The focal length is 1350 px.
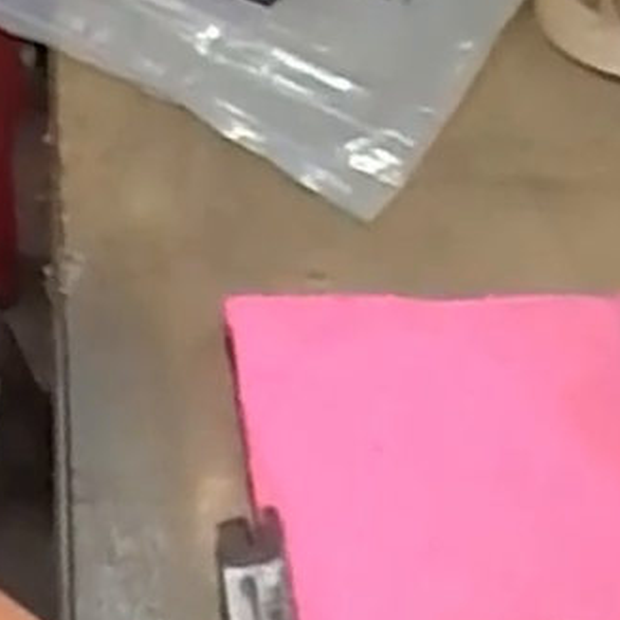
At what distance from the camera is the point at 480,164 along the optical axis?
564mm

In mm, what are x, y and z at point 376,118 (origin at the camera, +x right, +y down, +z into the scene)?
(28, -81, 565)

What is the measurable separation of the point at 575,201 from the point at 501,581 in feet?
0.624

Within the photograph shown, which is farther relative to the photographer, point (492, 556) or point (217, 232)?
point (217, 232)

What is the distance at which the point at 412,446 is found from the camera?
17.82 inches

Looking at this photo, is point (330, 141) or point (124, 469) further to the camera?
point (330, 141)

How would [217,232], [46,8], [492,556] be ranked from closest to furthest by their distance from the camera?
[492,556]
[217,232]
[46,8]

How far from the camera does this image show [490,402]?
18.49 inches

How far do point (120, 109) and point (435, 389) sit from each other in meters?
0.178

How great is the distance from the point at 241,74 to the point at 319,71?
34 millimetres

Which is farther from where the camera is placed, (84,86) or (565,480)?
(84,86)

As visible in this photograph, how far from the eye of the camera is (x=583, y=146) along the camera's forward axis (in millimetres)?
581

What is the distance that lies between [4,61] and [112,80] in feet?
3.054

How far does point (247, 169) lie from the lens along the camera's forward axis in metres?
0.539

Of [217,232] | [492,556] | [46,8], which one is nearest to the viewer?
[492,556]

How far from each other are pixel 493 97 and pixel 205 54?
0.421 ft

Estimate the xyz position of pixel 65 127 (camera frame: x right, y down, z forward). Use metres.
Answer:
(-0.100, -0.074, 0.540)

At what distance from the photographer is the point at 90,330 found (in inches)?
19.17

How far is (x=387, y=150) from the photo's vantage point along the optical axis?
552mm

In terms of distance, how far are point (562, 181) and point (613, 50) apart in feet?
0.285

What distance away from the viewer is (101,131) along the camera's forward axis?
539 mm

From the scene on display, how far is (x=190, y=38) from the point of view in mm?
586

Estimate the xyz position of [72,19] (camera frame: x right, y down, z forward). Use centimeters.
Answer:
(-10.6, -13.0, 59.1)
